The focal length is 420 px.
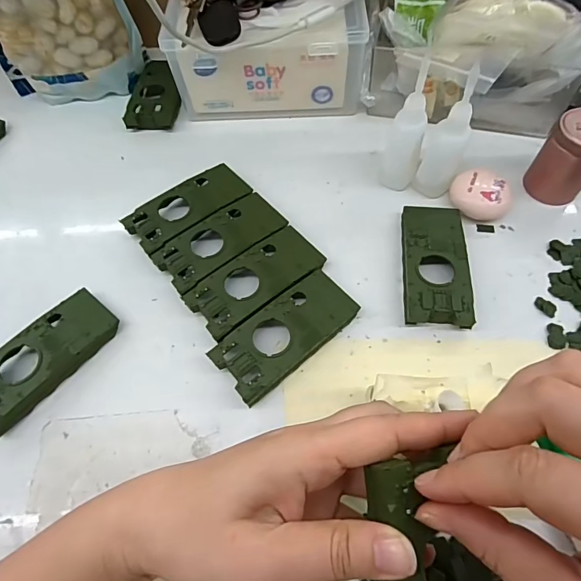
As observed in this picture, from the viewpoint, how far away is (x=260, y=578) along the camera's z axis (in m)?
0.154

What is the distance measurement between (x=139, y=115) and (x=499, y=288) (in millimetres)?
364

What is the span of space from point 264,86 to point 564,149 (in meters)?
0.260

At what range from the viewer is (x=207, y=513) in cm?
16.5

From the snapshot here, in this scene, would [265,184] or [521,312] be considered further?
[265,184]

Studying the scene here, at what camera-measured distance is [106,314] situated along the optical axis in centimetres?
31.2

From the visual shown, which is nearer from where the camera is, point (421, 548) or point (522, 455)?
point (522, 455)

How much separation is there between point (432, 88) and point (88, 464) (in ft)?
1.331

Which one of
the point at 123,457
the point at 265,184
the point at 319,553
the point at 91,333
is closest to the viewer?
the point at 319,553

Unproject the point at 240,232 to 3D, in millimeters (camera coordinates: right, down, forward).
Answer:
(-40, -47, 333)

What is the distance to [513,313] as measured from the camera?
305 millimetres

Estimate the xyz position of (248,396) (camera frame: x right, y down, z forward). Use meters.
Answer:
(-0.027, 0.067, 0.270)

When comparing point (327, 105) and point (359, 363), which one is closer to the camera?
point (359, 363)

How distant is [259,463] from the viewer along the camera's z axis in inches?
6.65

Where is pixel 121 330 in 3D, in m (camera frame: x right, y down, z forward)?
(-0.128, 0.030, 0.318)

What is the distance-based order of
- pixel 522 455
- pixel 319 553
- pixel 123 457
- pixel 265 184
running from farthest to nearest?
pixel 265 184 → pixel 123 457 → pixel 319 553 → pixel 522 455

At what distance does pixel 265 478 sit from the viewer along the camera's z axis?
6.56 inches

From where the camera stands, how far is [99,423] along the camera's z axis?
0.950ft

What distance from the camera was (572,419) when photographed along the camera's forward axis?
0.436ft

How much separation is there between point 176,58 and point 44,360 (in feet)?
0.898

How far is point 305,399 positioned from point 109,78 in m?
0.377

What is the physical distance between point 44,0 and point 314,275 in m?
0.342

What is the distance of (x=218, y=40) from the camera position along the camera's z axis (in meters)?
0.328
